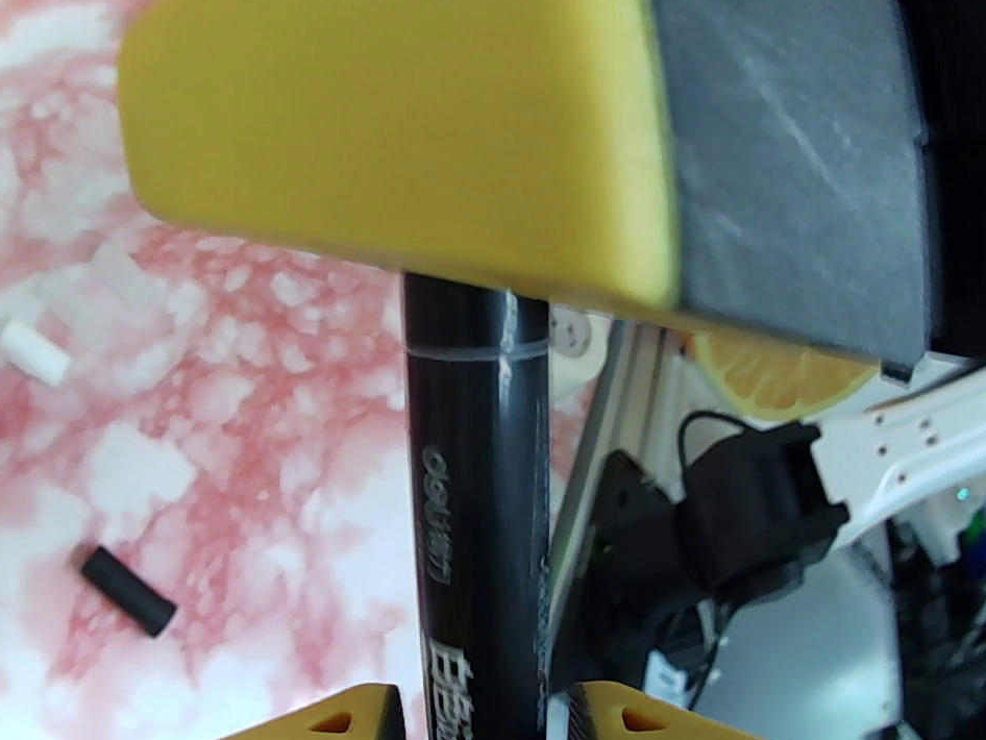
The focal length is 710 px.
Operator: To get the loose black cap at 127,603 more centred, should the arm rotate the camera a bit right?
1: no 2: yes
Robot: 1
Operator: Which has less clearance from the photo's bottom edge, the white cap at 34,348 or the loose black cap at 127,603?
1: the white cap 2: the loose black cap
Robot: 2
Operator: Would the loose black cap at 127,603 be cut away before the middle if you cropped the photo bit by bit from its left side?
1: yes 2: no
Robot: 1
